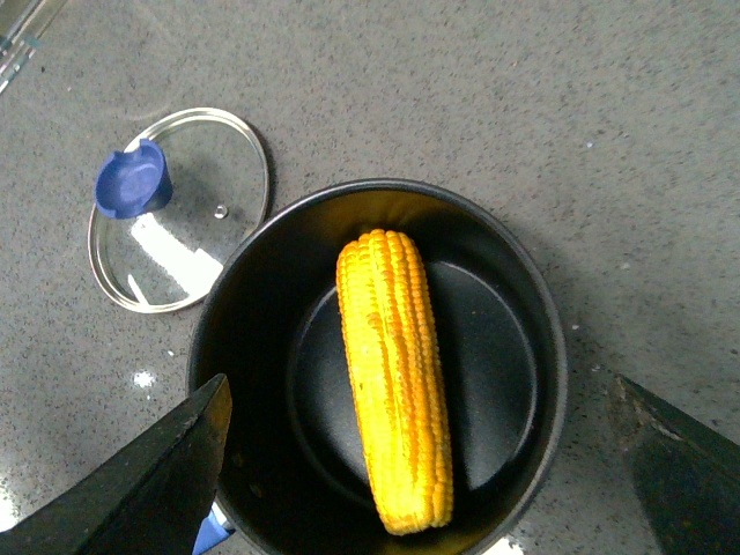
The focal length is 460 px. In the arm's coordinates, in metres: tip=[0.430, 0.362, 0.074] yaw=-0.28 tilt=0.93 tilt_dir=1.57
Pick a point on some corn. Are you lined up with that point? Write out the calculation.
Corn: pixel (389, 332)
Spot straight below the gripper: (489, 425)
Gap right in the image ≈ -0.040 m
Gap up in the image ≈ 0.043 m
Image right, in the arm's axes = (cos(yaw), sin(yaw)) = (cos(-0.28), sin(-0.28)) = (0.961, -0.276)
Image up, in the arm's axes = (-sin(yaw), cos(yaw)) = (0.276, 0.961)
Move = gap right × image right + gap up × image up = -0.040 × (0.961, -0.276) + 0.043 × (0.276, 0.961) = (-0.027, 0.052) m
Target = tip + move = (0.430, 0.362) + (-0.027, 0.052) = (0.403, 0.414) m
Length of the move = √((-0.027)² + 0.052²) = 0.059 m
Lined up (within 0.02 m)? 0.059 ≥ 0.02, so no
